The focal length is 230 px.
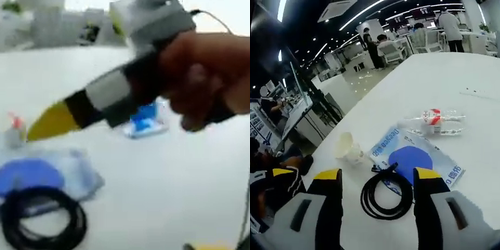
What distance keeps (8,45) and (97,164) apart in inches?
120.57

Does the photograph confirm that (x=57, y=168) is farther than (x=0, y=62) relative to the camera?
No

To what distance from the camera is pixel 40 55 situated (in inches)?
39.75

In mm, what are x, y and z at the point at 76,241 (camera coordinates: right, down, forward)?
(-52, 138, 243)

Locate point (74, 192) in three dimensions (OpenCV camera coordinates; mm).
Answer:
(-71, 96, 313)

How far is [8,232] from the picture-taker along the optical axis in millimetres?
215

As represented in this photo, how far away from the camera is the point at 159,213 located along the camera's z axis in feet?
1.069

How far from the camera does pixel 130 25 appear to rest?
0.610 ft

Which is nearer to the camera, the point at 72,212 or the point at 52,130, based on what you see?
the point at 52,130

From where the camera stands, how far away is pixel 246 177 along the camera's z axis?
46.9cm

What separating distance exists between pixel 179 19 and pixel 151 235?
0.848 ft

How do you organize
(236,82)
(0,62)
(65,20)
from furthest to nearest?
(65,20), (0,62), (236,82)

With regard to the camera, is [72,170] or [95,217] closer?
[95,217]

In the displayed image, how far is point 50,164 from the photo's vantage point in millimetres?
345

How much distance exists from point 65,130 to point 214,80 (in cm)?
13.2

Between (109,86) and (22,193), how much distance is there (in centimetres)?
19.0

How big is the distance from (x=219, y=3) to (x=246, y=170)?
2380mm

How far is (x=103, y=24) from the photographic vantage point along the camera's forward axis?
230.8cm

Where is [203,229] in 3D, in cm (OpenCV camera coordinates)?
(13.0, 15.0, 31.6)

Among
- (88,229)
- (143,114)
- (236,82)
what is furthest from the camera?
(143,114)

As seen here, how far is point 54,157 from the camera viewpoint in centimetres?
36.2

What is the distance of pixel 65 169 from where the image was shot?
0.348m

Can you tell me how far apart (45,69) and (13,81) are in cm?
17.7
